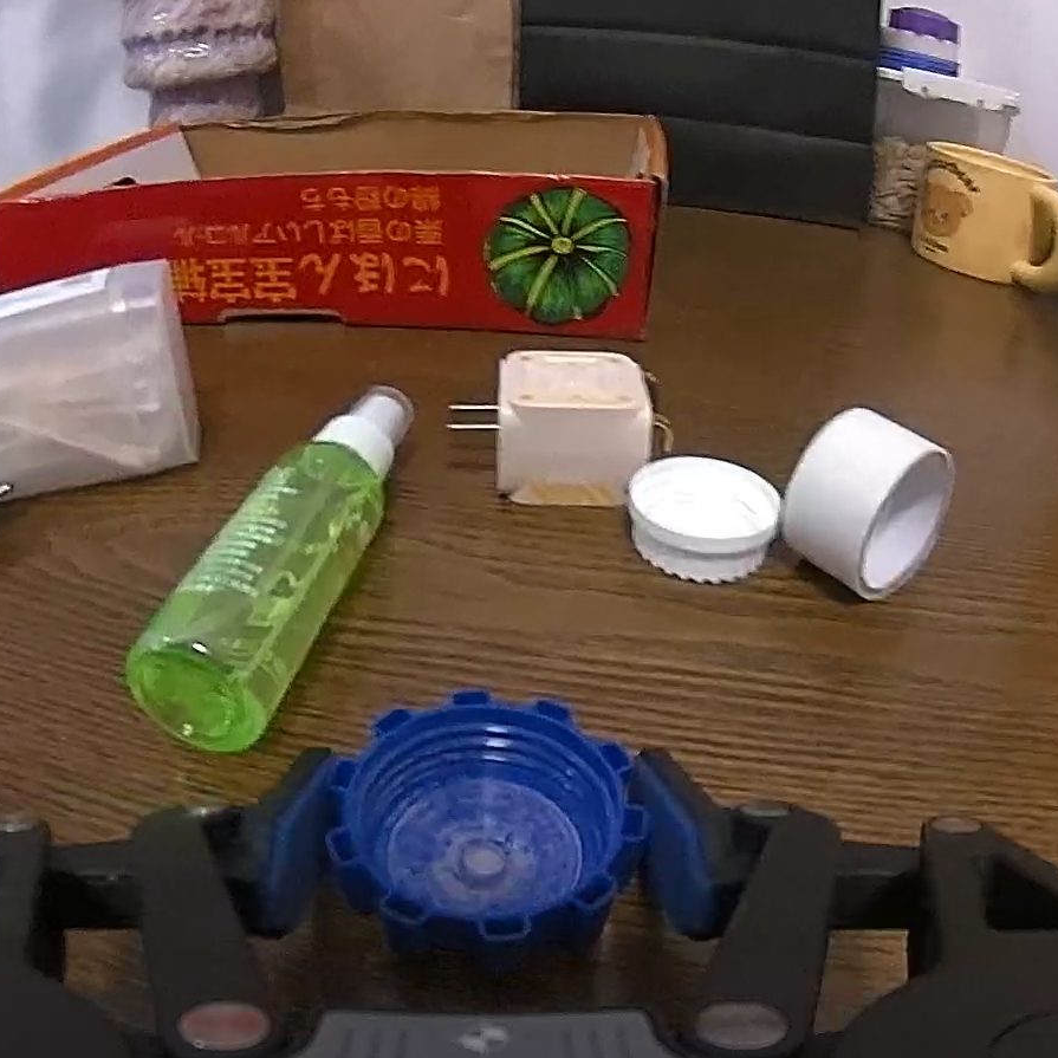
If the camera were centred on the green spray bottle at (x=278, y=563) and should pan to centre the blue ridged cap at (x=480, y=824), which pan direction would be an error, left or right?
left
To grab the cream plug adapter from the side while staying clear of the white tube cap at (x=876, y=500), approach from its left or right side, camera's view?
left
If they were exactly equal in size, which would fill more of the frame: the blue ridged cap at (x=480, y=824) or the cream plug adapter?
the blue ridged cap
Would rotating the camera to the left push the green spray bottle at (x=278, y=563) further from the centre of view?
no
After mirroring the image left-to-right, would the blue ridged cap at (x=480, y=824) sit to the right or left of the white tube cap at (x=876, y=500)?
right
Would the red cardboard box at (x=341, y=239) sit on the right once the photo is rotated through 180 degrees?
yes
